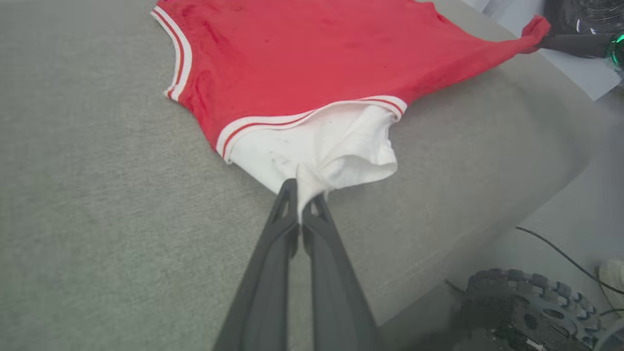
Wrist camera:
Between the surface at (173, 136) and the surface at (439, 218), the distance is 23.7 centimetres.
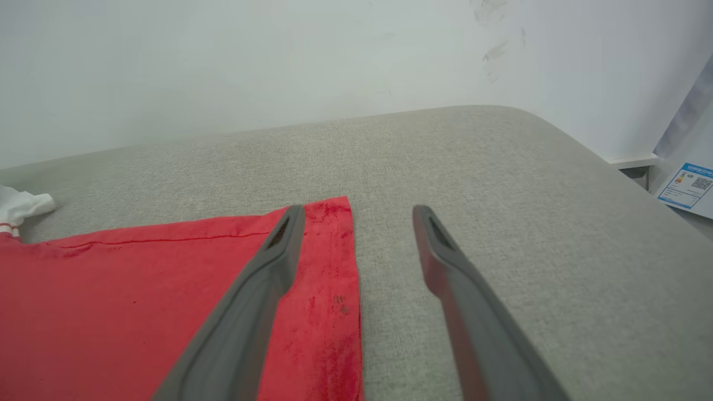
Between the surface at (399, 362) and the surface at (245, 182), the distance is 20.4 centimetres.
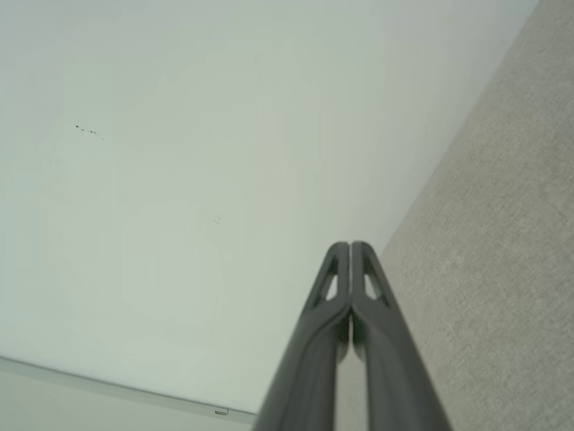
Between the surface at (278, 171) and the surface at (297, 0), the distance is 26.3 centimetres.
